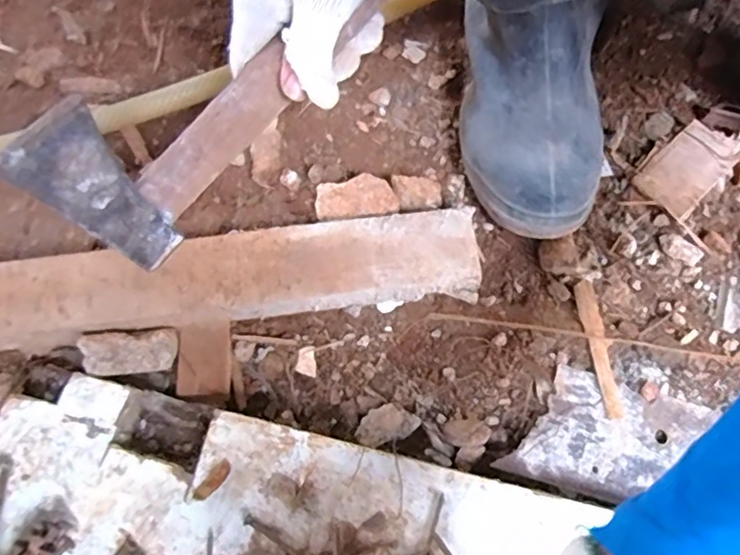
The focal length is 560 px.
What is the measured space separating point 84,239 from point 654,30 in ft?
1.654

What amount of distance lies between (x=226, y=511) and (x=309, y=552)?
2.15 inches

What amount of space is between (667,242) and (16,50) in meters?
0.570

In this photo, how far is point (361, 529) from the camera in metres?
0.328

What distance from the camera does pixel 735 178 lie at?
1.479 feet

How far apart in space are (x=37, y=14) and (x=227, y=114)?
294mm

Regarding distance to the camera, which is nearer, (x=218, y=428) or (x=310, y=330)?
(x=218, y=428)

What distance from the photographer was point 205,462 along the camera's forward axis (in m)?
0.341

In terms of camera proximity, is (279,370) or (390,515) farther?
(279,370)

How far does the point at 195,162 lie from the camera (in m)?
0.340

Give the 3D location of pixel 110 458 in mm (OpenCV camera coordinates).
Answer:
(-159, 111, 341)

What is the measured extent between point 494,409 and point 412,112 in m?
0.247

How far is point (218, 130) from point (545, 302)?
0.844 ft

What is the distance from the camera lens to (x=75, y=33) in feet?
1.609

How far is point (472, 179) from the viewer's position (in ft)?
1.421

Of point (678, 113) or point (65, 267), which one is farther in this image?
point (678, 113)

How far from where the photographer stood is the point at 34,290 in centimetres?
38.2

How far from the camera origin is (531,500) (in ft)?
1.101

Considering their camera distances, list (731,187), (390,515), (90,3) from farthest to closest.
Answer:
(90,3)
(731,187)
(390,515)

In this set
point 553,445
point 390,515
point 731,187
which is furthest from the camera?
point 731,187

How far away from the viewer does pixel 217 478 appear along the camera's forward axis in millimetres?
335

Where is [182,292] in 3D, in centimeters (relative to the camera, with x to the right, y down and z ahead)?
(-12.7, 1.0, 37.8)

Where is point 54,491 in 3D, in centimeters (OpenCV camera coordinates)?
(-18.9, 12.8, 33.5)
